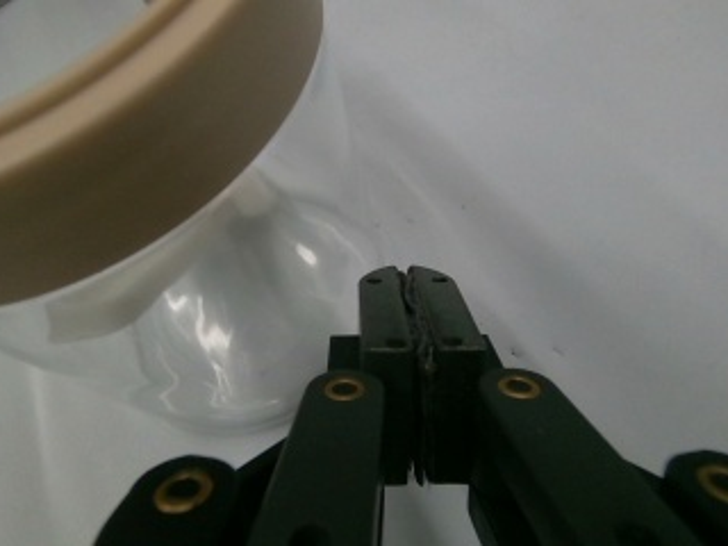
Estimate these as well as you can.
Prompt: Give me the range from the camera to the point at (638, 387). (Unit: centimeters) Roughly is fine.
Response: 11

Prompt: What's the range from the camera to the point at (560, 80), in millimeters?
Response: 160

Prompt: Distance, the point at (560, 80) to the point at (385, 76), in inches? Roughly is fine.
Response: 2

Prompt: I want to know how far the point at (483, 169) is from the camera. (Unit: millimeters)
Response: 148

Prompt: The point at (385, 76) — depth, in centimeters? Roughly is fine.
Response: 17

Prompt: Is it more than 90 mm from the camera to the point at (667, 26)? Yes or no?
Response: yes

